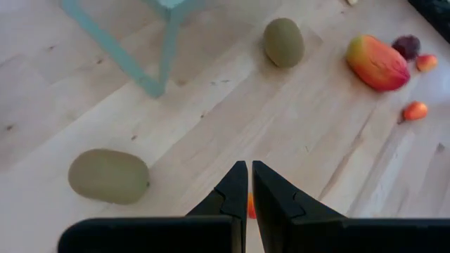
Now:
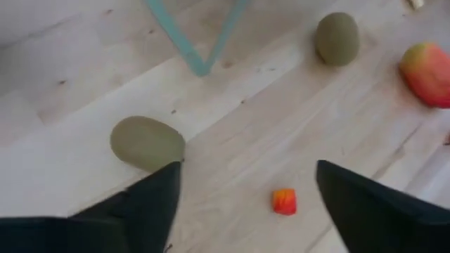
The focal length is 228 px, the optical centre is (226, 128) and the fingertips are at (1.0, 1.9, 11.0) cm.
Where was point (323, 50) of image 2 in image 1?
[272, 55]
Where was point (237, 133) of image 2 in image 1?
[201, 148]
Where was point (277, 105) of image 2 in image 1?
[236, 114]
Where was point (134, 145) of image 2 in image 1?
[94, 180]
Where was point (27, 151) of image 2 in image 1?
out of view
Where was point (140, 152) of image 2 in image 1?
[101, 186]
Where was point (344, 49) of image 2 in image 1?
[291, 52]
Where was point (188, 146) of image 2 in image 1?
[152, 170]
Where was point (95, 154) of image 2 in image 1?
[56, 194]
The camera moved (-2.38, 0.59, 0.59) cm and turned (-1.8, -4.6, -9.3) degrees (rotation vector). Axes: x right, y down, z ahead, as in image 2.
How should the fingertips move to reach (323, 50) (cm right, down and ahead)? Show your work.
Same point in image 1: (272, 55)
Lens distortion: small
Corrected for the turn = (272, 55) rotated by (1.8, 4.6, 9.3) degrees = (304, 56)
Disparity in x = 304 - 323 = -19 px
Pixels from centre = 304 - 226 = 78 px
Depth = (focal length * move right - pixels from centre * move ahead) / disparity = (228 * (-2.38) - 78 * 0.59) / (-19) = (-542.64 - 46.02) / (-19) = -588.66 / (-19) = 31.0 cm
Right of the camera: about 13.3 cm
Down from the camera: about -10.8 cm
Offset = (right, down, depth) - fingertips = (13.3, -10.8, 31.0) - (1.0, 1.9, 11.0) = (12.3, -12.7, 20.0) cm
Between the fingers? no
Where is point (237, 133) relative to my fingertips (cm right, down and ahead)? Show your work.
Same point in image 1: (201, 148)
Lens distortion: small
Corrected for the turn = (201, 148) rotated by (1.8, 4.6, 9.3) degrees = (217, 138)
Disparity in x = 217 - 237 = -20 px
Pixels from centre = 217 - 226 = -9 px
Depth = (focal length * move right - pixels from centre * move ahead) / disparity = (228 * (-2.38) - (-9) * 0.59) / (-20) = (-542.64 - (-5.31)) / (-20) = -537.33 / (-20) = 26.9 cm
Right of the camera = (x - centre x) * depth / focal length = (237 - 226) * 26.9 / 228 = 1.3 cm
Down from the camera = (y - centre y) * depth / focal length = (133 - 128) * 26.9 / 228 = 0.6 cm
Offset = (right, down, depth) - fingertips = (1.3, 0.6, 26.9) - (1.0, 1.9, 11.0) = (0.3, -1.3, 15.9) cm
Between the fingers? no
